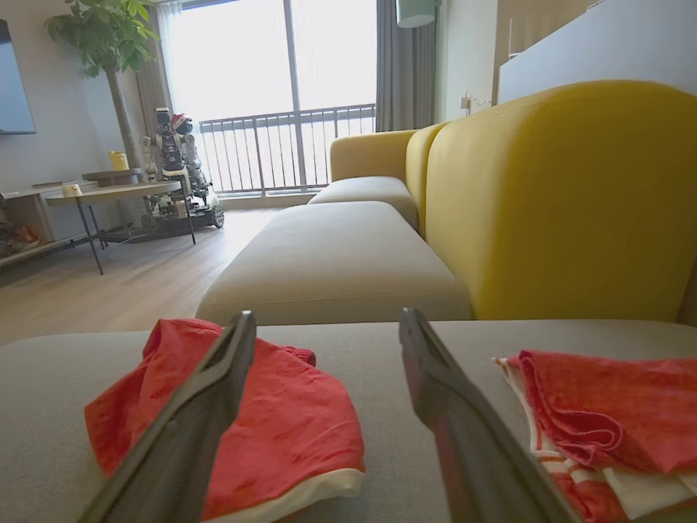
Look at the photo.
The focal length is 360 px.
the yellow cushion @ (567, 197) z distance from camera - 23 inches
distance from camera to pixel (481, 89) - 75 inches
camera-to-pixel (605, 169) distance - 22 inches
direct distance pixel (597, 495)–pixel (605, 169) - 19 inches
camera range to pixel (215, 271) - 77 inches
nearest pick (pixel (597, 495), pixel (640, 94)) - Pixel (597, 495)
